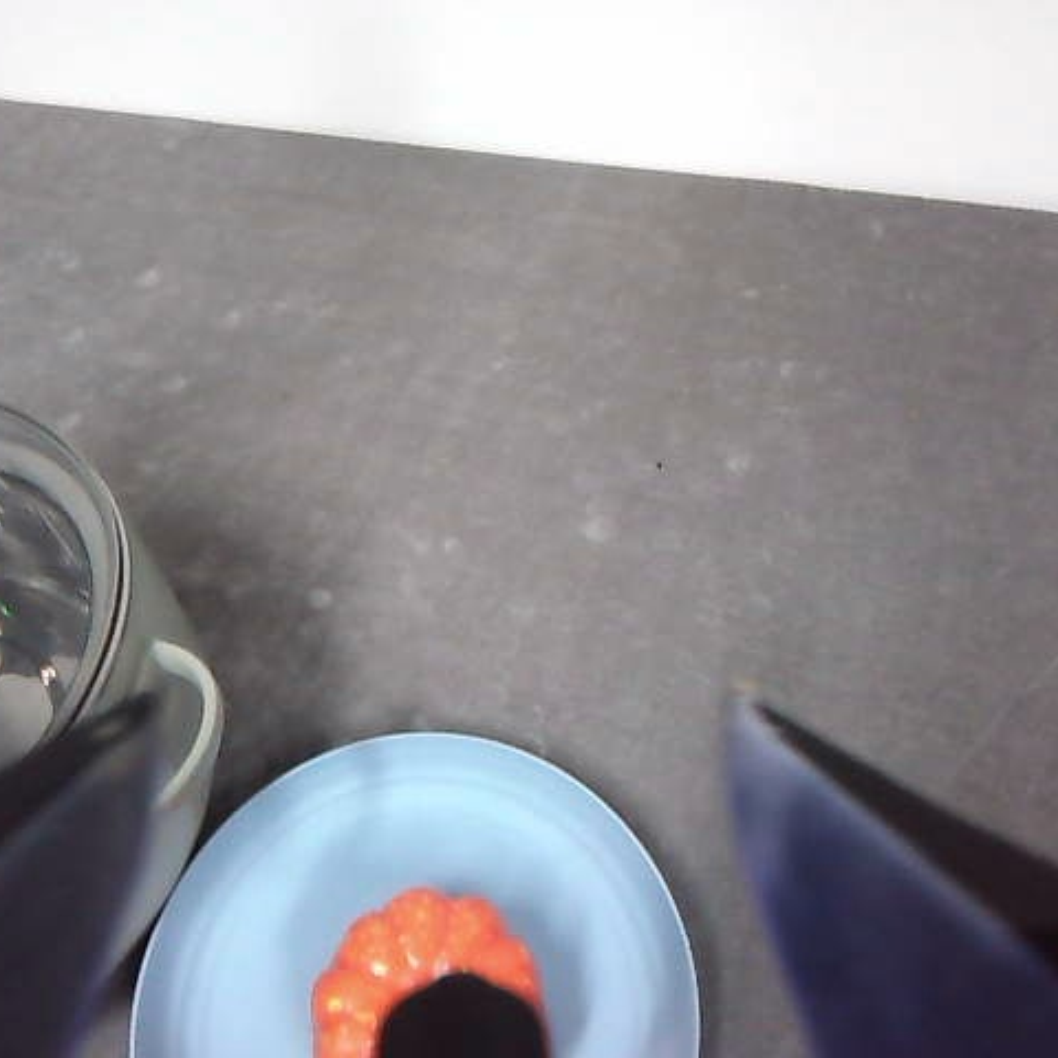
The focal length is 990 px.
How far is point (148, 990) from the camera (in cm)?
36.1
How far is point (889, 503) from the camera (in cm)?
50.3
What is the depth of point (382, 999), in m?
0.318
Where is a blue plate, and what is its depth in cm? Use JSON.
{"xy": [459, 814], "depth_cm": 41.1}
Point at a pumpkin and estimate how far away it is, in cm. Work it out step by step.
Position in the image: (430, 935)
Edge pixels: (313, 993), (520, 939)
Size in pixels = √((520 − 313)² + (993 − 939)²) = 214 px
True size ≈ 7.0 cm
Distance = focal length × true size / size in pixels = 990 × 7.0 / 214 = 32.4 cm
